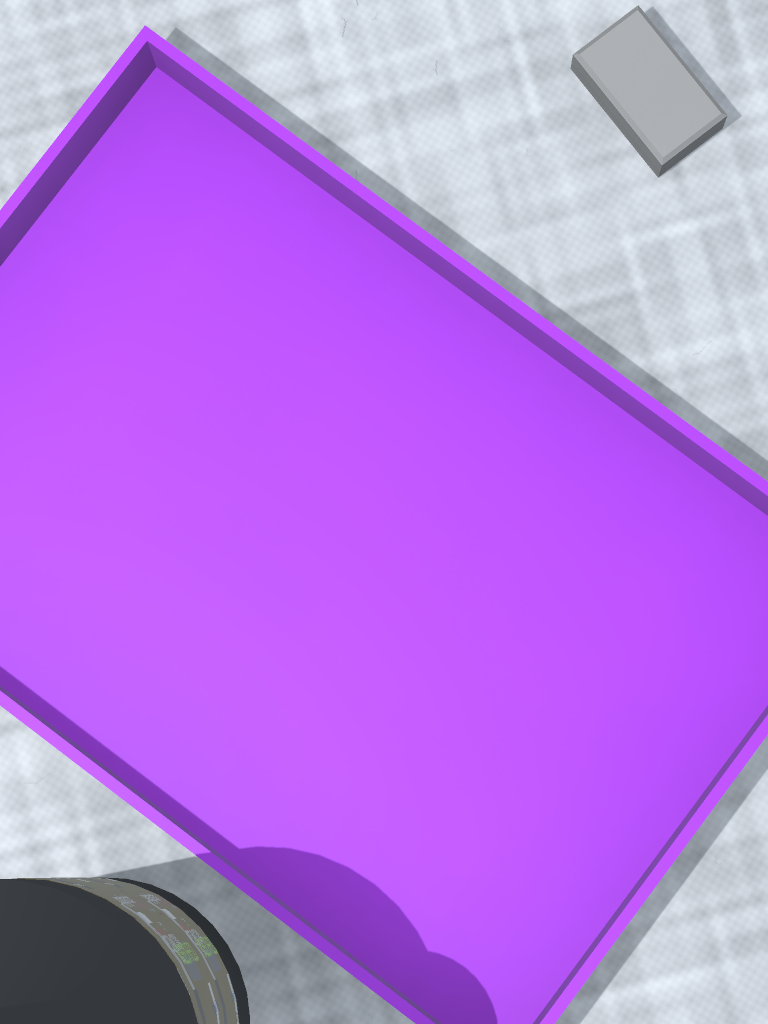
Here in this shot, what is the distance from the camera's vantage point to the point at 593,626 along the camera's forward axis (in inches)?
29.22

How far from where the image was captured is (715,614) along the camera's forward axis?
742 millimetres

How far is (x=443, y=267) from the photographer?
29.22 inches

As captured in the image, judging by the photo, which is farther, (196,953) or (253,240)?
(253,240)

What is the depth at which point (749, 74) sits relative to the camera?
0.763 meters

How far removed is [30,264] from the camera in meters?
0.758

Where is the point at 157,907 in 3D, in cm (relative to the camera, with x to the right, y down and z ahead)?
(-5.3, 9.2, 65.6)

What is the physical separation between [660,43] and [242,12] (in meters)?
0.115

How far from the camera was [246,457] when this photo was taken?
0.750 meters

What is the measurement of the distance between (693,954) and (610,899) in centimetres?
2.6

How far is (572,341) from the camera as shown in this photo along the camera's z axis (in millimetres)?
727

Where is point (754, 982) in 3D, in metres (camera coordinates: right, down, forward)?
(0.097, 0.123, 0.733)

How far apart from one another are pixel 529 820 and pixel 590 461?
96 mm

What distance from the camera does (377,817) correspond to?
73.7 centimetres

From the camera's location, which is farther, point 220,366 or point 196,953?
point 220,366

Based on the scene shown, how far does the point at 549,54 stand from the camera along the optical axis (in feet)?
2.511

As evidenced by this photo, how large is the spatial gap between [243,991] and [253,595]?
103 millimetres

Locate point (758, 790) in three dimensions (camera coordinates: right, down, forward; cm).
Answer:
(9.8, 7.3, 73.9)

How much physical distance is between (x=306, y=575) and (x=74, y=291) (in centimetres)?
9.9

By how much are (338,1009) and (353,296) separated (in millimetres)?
189
